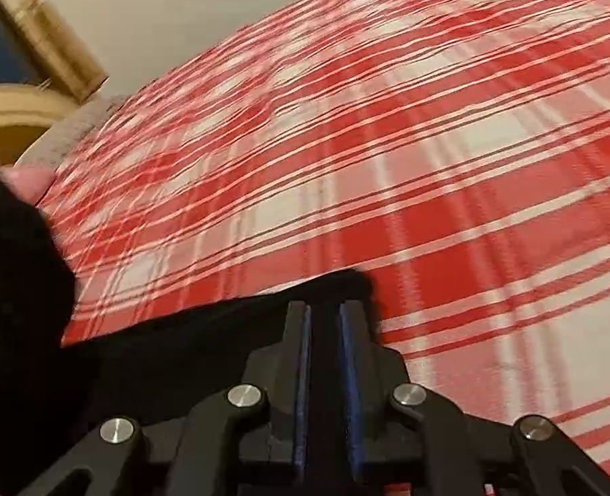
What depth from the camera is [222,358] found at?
207 mm

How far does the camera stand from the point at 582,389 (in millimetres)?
121

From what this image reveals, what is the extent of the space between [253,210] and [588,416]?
0.266 meters

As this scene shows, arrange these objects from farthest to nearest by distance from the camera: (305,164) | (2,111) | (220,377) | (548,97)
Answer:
(2,111) → (305,164) → (548,97) → (220,377)

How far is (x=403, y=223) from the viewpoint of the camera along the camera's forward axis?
0.223 meters

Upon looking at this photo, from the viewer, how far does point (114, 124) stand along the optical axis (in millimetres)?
1076

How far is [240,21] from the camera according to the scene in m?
1.644

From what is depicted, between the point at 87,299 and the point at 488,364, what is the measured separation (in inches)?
14.26

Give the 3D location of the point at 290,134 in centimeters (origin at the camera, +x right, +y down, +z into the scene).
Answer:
(-1.5, -10.8, 38.7)

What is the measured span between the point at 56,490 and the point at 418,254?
18.4cm

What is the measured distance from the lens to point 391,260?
210mm

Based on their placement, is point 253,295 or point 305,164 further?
point 305,164

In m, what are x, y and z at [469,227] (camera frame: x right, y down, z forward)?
(0.083, -0.009, 0.196)

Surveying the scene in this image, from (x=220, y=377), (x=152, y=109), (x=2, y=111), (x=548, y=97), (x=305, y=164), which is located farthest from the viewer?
(x=2, y=111)

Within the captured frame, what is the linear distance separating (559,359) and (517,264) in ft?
0.167

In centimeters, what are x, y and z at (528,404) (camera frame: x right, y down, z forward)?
(8.2, 6.0, 13.0)

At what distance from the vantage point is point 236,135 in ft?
1.589

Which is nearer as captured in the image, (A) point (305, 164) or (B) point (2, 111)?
(A) point (305, 164)

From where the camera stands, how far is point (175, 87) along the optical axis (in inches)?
38.27

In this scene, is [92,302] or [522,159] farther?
[92,302]

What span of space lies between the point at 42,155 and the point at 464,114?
1195 millimetres

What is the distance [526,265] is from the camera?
6.48 inches

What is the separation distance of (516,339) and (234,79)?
2.287 feet
